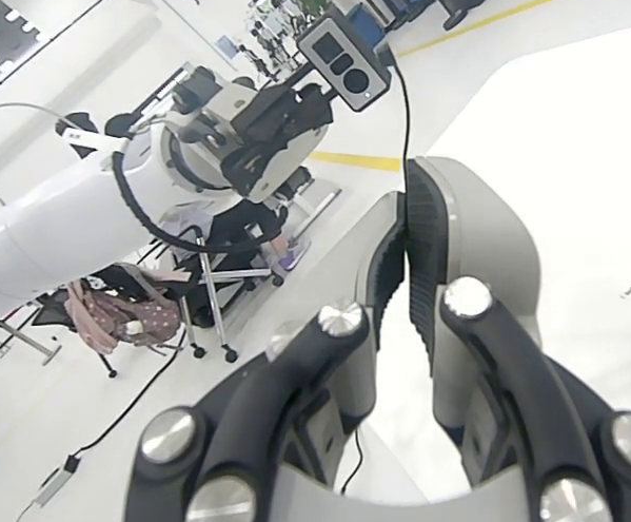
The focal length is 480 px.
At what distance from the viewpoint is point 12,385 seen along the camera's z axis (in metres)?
5.470

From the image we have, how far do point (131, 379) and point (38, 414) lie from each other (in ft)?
4.988

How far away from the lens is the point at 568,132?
497mm

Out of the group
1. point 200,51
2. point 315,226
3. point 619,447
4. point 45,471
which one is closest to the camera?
point 619,447

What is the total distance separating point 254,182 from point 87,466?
3.427 metres

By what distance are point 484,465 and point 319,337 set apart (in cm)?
3.6

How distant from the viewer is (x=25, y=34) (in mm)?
6265

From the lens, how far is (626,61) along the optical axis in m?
0.484

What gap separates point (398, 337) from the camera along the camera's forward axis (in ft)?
1.693

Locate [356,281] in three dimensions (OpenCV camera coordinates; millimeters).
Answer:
(9, 3, 99)

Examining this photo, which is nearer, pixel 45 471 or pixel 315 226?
pixel 315 226

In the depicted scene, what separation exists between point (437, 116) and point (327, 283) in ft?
9.504

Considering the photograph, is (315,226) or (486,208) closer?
(486,208)

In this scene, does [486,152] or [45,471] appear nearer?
[486,152]

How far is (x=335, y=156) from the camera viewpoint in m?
3.674

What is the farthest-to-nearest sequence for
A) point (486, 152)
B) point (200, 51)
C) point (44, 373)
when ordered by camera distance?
point (200, 51) → point (44, 373) → point (486, 152)

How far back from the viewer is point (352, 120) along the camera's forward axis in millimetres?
3970

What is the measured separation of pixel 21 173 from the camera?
639.5 cm

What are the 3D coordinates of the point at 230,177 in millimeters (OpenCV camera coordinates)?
(-36, -40, 220)

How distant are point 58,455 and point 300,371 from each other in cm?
410.3

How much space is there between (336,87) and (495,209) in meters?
0.245

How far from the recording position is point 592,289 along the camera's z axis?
353 mm

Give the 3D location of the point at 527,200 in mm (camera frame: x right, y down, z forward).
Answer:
(235, -67, 483)
